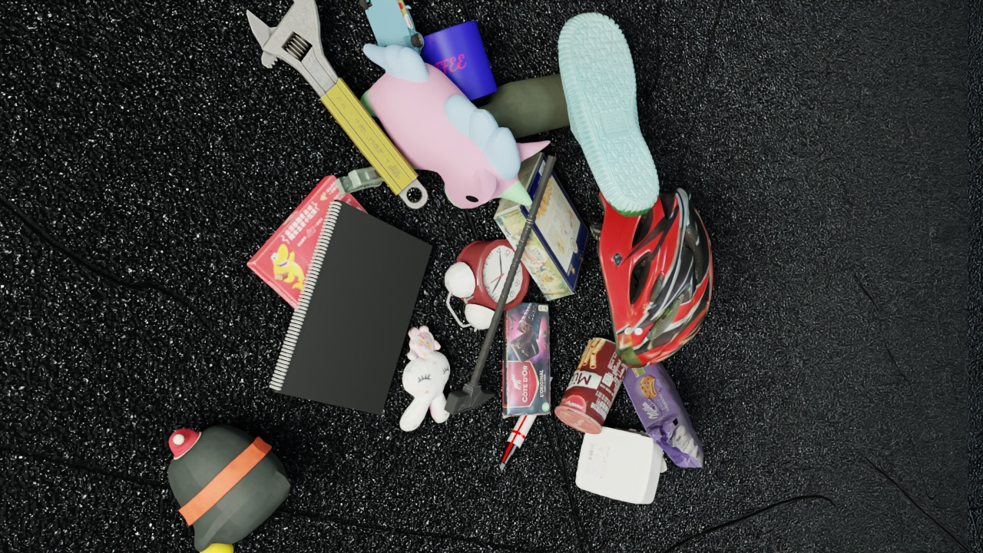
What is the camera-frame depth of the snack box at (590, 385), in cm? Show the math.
Edge pixels: (614, 343), (573, 428)
Physical span parallel to the image plane: about 13.5 cm
Span in the image = sqrt((614 - 573)^2 + (428 - 343)^2) = 94 px
Focal length: about 700 px
Distance = focal length * physical span / span in the image = 700 * 13.5 / 94 = 100.5 cm
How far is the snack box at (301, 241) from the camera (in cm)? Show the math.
Edge pixels: (352, 195), (269, 286)
Physical span parallel to the image plane: about 13.3 cm
Span in the image = sqrt((352 - 269)^2 + (286 - 195)^2) = 123 px
Distance = focal length * physical span / span in the image = 700 * 13.3 / 123 = 75.7 cm
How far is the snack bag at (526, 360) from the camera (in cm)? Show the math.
Edge pixels: (526, 303), (526, 414)
Physical span parallel to the image plane: about 15.0 cm
Span in the image = 414 - 303 = 111 px
Distance = focal length * physical span / span in the image = 700 * 15.0 / 111 = 94.6 cm
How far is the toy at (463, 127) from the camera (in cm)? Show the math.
Edge pixels: (365, 93), (530, 204)
Physical span parallel to the image plane: about 21.9 cm
Span in the image = sqrt((530 - 365)^2 + (204 - 93)^2) = 199 px
Distance = focal length * physical span / span in the image = 700 * 21.9 / 199 = 77.0 cm
